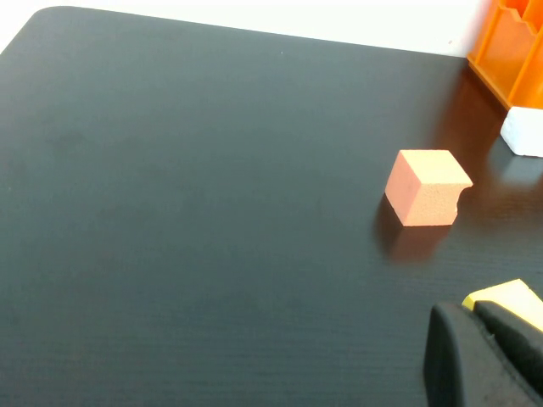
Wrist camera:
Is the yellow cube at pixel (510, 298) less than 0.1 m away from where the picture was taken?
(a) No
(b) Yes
(a)
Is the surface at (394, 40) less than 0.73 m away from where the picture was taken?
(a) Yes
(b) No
(a)
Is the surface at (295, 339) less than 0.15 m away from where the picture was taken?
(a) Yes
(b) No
(b)
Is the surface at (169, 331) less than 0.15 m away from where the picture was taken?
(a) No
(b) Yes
(a)
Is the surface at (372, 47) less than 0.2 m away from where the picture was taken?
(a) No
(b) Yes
(a)
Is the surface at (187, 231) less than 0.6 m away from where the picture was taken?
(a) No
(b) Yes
(b)
